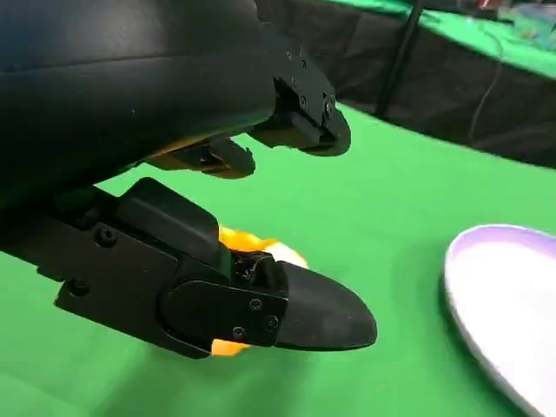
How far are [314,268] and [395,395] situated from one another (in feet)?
0.350

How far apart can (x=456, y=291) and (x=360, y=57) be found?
0.805 metres

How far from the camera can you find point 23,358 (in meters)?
0.186

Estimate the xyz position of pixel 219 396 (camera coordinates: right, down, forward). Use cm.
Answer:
(-3.5, 10.3, 18.7)

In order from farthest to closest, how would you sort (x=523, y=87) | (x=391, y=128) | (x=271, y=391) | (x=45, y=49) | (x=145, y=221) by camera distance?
(x=523, y=87)
(x=391, y=128)
(x=271, y=391)
(x=145, y=221)
(x=45, y=49)

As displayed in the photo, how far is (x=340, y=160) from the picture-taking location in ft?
1.397

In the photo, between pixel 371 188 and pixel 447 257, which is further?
pixel 371 188

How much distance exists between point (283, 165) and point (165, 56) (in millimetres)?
332

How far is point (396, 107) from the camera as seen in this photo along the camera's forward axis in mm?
950

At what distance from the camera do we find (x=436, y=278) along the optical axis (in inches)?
11.46

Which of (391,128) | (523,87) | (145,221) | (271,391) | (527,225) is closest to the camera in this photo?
(145,221)

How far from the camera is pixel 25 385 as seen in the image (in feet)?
0.577

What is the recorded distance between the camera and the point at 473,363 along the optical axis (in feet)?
0.758

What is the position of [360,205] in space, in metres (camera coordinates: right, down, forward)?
(0.081, -0.005, 0.357)

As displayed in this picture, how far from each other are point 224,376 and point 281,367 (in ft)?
0.113

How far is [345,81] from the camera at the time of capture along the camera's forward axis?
96.1 centimetres

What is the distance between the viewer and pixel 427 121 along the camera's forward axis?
0.948m

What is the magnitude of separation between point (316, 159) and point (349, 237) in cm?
13.7

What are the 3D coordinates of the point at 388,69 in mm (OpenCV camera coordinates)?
(284, -379, 911)

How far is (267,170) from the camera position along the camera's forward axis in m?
0.380

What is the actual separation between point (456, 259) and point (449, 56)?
0.756 meters

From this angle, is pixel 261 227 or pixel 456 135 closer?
pixel 261 227

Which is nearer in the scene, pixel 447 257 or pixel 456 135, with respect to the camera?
pixel 447 257
